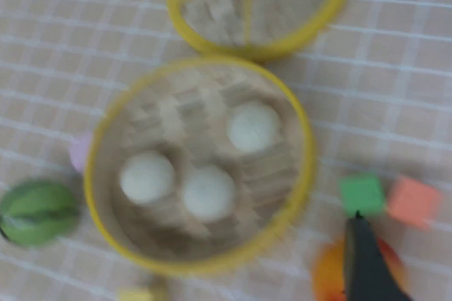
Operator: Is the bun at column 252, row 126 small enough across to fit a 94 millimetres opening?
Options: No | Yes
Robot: Yes
